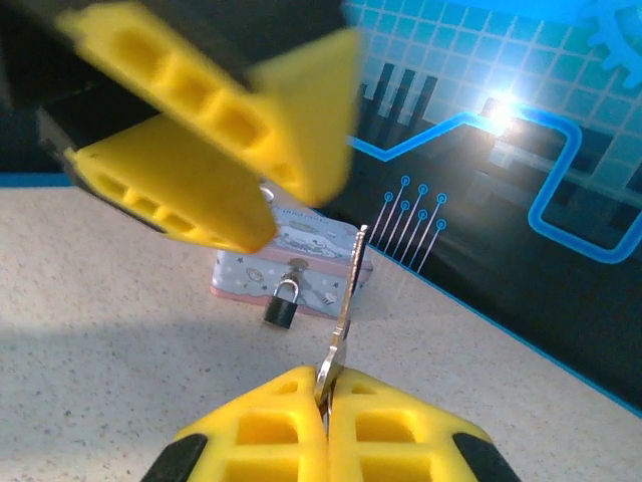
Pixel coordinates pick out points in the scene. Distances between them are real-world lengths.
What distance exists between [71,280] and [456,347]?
0.443 m

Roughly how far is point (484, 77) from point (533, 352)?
40.7cm

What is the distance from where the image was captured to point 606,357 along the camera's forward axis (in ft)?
1.740

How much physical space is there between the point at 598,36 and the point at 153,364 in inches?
24.99

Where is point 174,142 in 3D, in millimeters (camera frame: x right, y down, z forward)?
(-49, -34, 129)

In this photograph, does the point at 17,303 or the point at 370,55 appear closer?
the point at 17,303

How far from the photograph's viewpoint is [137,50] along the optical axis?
0.255 ft

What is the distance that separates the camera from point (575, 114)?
1.706 ft

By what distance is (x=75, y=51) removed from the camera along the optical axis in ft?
0.363

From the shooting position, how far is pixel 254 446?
6.0 cm

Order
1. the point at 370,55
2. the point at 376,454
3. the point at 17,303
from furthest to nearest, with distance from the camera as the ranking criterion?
the point at 370,55
the point at 17,303
the point at 376,454

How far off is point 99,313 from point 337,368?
350 mm

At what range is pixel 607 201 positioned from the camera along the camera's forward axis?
1.671ft

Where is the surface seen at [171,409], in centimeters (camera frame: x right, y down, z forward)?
(-11.5, 12.4, 29.6)

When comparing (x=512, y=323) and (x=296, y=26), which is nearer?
(x=296, y=26)

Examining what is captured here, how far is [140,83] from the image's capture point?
3.17 inches

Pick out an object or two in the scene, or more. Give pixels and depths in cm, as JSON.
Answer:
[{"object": "small dark padlock", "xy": [282, 305], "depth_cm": 42.0}, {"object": "pale blue cartoon tin", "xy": [246, 273], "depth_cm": 42.8}, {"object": "thin silvery key", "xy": [334, 358], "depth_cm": 8.1}]

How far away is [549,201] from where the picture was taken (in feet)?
1.811
